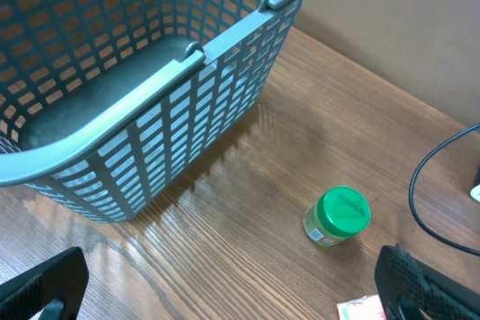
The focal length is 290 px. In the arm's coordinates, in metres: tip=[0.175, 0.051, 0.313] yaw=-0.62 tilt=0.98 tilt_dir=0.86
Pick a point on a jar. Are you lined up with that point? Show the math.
Jar: pixel (337, 217)
Spot straight below the gripper: (199, 307)
Gap right in the image ≈ 0.169 m
Gap up in the image ≈ 0.104 m
Image right, in the arm's axes = (cos(yaw), sin(yaw)) = (cos(-0.62), sin(-0.62)) = (0.814, -0.581)
Image up, in the arm's axes = (-sin(yaw), cos(yaw)) = (0.581, 0.814)
Move = gap right × image right + gap up × image up = 0.169 × (0.814, -0.581) + 0.104 × (0.581, 0.814) = (0.198, -0.014) m
New position = tip + move = (0.175, 0.051) + (0.198, -0.014) = (0.373, 0.037) m
Distance to move = √(0.198² + (-0.014)²) = 0.198 m
Lined up (within 0.02 m)? 0.198 ≥ 0.02, so no
